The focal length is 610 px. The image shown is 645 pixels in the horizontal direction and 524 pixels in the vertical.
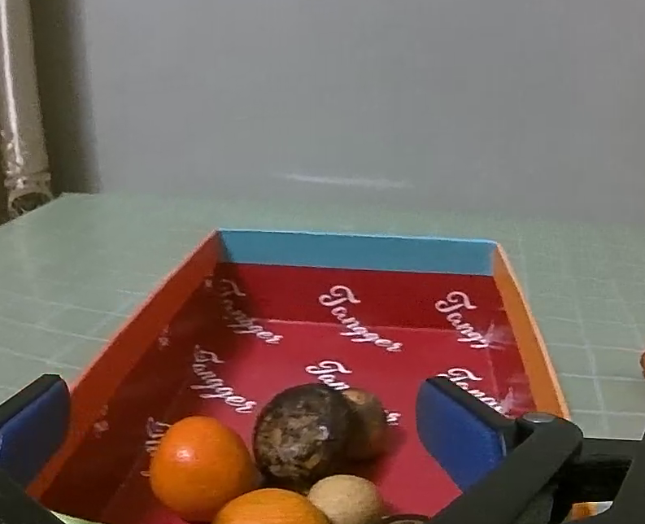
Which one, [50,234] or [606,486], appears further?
[50,234]

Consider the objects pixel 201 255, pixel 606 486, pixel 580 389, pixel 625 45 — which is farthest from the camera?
pixel 625 45

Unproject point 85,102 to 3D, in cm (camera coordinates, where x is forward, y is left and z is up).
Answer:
(70.4, 29.5, 20.1)

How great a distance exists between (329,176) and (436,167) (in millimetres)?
116

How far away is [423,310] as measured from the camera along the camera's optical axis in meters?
0.359

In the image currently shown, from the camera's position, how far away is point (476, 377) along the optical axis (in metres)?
0.312

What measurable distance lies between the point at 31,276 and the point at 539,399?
38.2cm

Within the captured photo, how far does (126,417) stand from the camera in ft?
0.778

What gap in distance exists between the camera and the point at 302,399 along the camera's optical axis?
0.233m

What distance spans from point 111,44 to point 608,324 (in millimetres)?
615

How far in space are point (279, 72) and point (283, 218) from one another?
0.164 meters

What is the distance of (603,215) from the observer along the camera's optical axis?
0.570m

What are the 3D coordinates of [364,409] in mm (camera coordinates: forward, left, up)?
(245, -18, -61)

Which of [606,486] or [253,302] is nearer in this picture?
[606,486]

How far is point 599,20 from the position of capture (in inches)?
20.14

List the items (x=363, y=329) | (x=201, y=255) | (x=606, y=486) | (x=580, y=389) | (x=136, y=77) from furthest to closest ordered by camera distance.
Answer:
(x=136, y=77) → (x=363, y=329) → (x=201, y=255) → (x=580, y=389) → (x=606, y=486)

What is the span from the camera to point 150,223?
565 millimetres

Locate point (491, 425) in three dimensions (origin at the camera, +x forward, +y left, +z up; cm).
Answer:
(11.1, -3.3, -3.1)

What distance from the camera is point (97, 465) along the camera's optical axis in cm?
20.8

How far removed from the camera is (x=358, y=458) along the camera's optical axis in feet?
0.794

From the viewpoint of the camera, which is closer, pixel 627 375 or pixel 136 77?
pixel 627 375

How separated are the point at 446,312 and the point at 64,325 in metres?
0.239

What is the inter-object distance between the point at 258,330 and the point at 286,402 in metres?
0.131
